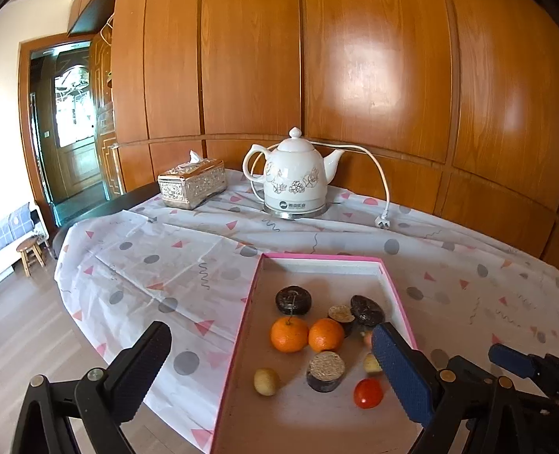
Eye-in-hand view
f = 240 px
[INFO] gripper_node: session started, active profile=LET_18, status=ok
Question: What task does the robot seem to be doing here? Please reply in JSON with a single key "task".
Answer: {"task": "reaching toward a tray of assorted round items, possibly to pick one up"}

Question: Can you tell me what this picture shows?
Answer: A dark gripper reaches over a patterned cloth holding a red-rimmed tray of round, fruit- or vegetable-like items, with a white kettle, a tissue box and wooden panels behind.

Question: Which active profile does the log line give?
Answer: LET_18

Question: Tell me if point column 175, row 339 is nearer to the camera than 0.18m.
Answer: no

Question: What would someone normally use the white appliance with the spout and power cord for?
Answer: It is normally used to boil water.

